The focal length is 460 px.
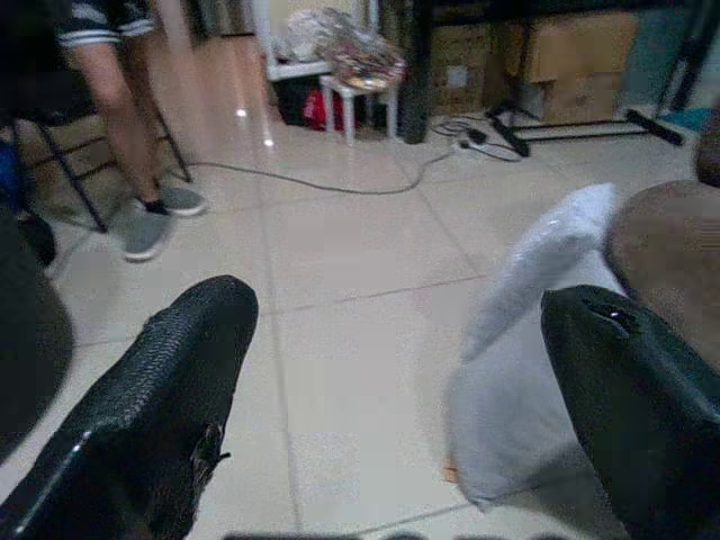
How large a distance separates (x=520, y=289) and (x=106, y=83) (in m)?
1.15

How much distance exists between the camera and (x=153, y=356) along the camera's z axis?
0.214 ft

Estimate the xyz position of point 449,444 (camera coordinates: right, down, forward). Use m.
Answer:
(0.161, 0.336, 0.864)

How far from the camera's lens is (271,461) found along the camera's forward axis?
0.86 meters

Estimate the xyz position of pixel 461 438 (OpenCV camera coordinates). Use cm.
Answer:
(16.8, 29.5, 78.9)

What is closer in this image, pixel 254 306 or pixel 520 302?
pixel 254 306

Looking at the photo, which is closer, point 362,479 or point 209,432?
point 209,432

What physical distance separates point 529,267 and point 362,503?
518 mm

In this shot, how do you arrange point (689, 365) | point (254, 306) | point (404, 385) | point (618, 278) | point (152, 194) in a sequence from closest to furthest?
point (689, 365) → point (254, 306) → point (618, 278) → point (404, 385) → point (152, 194)

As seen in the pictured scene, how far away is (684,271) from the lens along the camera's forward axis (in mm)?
638

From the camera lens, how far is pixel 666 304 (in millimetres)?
621

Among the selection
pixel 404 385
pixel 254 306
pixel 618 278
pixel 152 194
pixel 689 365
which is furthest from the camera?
pixel 152 194

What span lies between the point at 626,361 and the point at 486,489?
77.9 centimetres

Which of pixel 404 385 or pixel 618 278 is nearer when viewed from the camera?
pixel 618 278

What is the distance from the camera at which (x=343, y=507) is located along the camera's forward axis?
78.7cm

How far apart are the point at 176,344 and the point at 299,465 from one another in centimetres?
86.7

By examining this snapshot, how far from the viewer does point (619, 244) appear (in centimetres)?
75.4

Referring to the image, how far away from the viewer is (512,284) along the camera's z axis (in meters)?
0.88

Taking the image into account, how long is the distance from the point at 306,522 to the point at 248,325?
79.6 centimetres

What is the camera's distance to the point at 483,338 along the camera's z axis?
0.96 metres

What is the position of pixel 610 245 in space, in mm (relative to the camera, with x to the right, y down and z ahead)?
(418, -37, 775)

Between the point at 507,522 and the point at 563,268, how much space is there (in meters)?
0.44

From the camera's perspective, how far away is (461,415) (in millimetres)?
806
